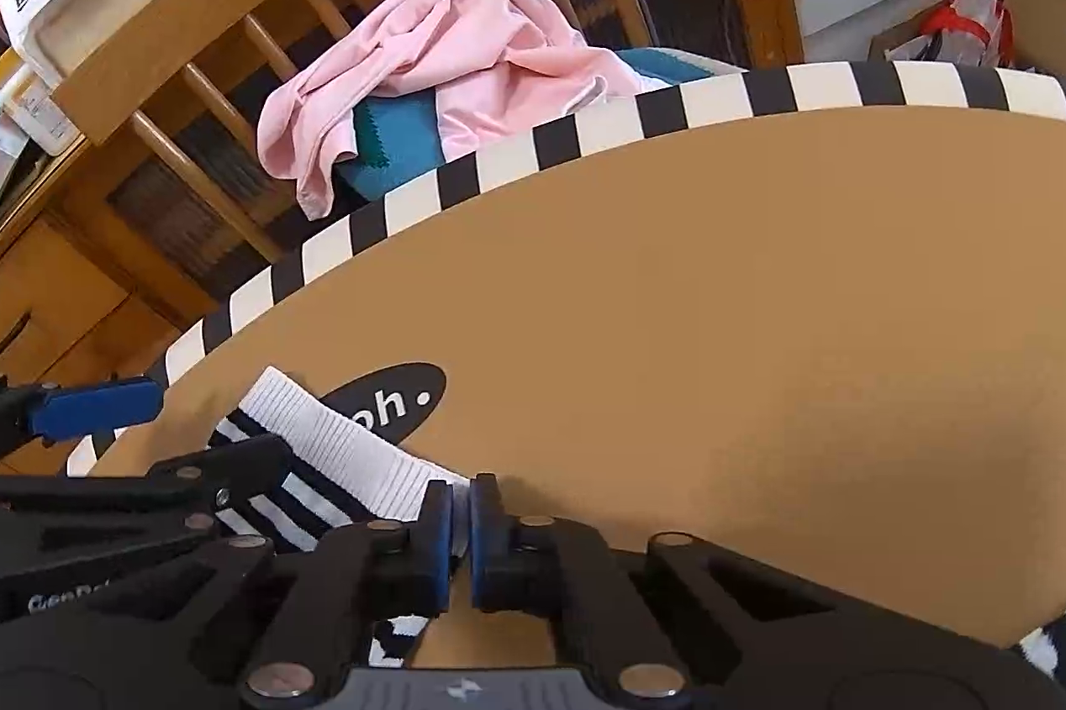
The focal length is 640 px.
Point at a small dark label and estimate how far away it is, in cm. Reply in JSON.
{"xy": [393, 398], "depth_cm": 20.4}
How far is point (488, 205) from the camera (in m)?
0.236
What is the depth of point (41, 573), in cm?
9.3
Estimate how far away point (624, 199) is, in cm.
20.5
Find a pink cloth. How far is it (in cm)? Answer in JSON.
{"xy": [504, 61], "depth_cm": 39.8}
